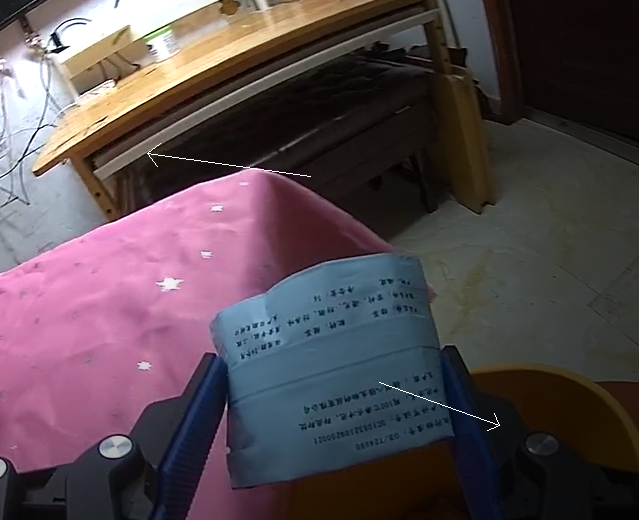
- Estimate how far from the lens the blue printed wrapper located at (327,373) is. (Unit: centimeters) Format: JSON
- {"result_cm": 10.0}
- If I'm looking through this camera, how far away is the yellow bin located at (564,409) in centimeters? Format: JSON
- {"result_cm": 24.9}
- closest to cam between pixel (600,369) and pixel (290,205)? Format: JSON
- {"result": "pixel (290,205)"}
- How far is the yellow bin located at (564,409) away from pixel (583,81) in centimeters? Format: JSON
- {"result_cm": 154.6}
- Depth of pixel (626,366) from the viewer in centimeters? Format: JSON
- {"result_cm": 80.5}
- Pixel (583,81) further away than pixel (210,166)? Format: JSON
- {"result": true}
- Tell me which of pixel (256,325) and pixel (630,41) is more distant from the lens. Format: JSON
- {"result": "pixel (630,41)"}
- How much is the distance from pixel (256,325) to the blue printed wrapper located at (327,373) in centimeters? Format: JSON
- {"result_cm": 2.2}
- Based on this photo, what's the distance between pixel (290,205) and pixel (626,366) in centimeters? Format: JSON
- {"result_cm": 90.6}
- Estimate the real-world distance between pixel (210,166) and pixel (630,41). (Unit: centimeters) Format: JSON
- {"result_cm": 137.4}
